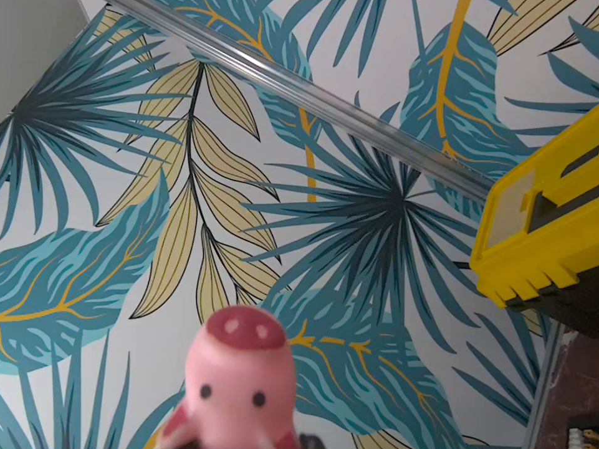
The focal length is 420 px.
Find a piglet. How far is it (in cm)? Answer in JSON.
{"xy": [233, 413], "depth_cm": 8.4}
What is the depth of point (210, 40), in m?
0.79
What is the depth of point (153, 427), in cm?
61.0
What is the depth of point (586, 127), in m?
0.46
